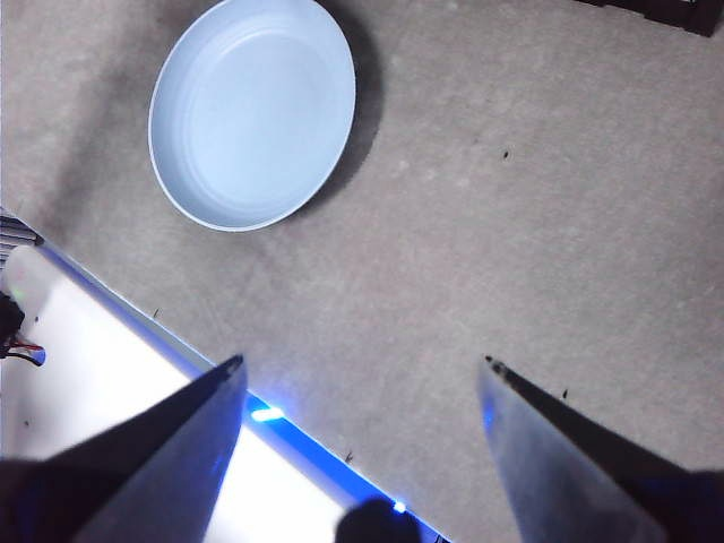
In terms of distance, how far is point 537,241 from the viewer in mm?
344

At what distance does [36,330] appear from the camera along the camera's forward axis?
0.517 m

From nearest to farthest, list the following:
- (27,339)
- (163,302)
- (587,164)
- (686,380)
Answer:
(686,380), (587,164), (163,302), (27,339)

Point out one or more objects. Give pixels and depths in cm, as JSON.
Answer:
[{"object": "blue plate", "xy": [255, 113], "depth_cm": 43.6}]

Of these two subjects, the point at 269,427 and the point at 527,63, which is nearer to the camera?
the point at 527,63

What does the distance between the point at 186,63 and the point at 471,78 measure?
25.0 centimetres

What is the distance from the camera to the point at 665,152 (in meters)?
0.319

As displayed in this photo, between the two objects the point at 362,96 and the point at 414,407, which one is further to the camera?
the point at 362,96

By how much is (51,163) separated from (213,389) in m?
0.533

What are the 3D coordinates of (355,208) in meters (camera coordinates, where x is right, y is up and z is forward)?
(-0.012, 0.048, 0.397)

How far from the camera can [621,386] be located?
319mm

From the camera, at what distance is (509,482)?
113 mm

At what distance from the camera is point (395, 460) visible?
1.214ft

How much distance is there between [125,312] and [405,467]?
0.971 ft

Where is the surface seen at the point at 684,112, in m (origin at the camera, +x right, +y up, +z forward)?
(0.194, 0.097, 0.317)

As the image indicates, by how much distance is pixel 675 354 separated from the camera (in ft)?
1.016

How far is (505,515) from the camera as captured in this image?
33.9 cm

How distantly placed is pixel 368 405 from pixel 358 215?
14.5 centimetres
